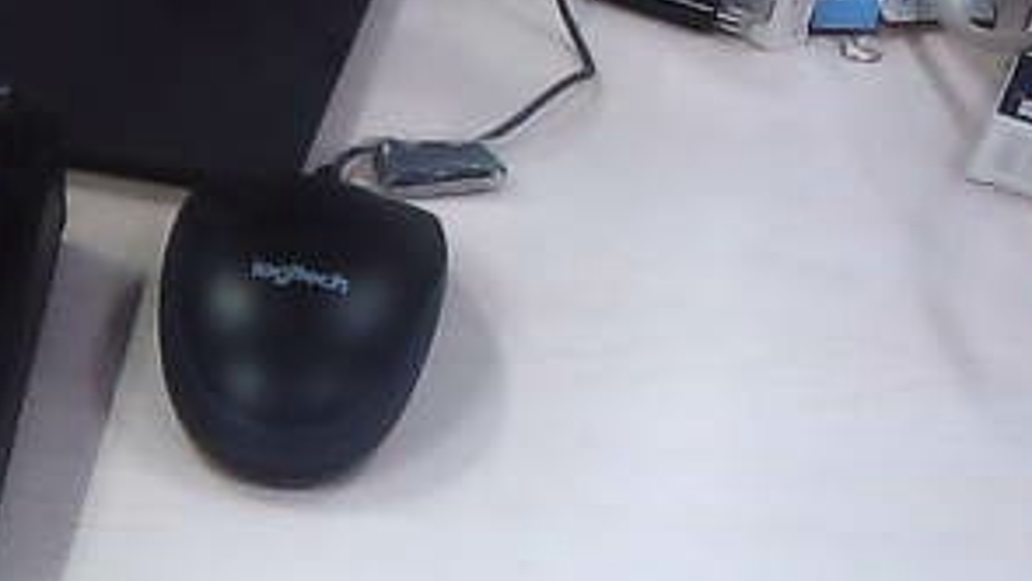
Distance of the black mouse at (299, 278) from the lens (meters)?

Approximately 0.325 meters.

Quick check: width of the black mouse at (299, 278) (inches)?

Just about 2.2 inches.

